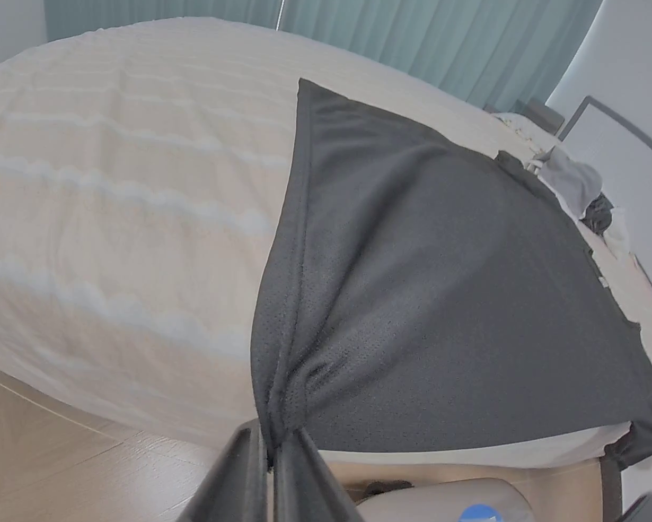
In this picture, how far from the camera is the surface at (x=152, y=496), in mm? 294 mm
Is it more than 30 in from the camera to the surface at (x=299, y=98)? nope
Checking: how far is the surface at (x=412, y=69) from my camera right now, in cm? 144.9 cm
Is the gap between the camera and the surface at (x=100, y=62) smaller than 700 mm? yep
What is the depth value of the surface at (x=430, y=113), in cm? 58.2 cm
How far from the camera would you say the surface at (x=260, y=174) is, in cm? 19.8 cm
